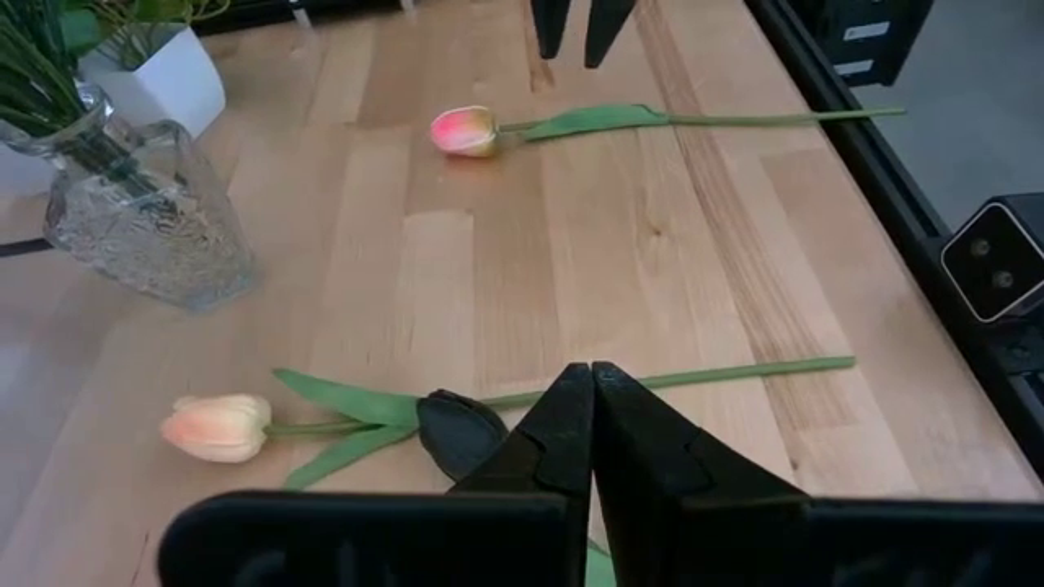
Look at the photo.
Measured end to end, the peach tulip is approximately 52 millimeters.
A grasp on the peach tulip requires a jaw opening of about 31 millimeters.
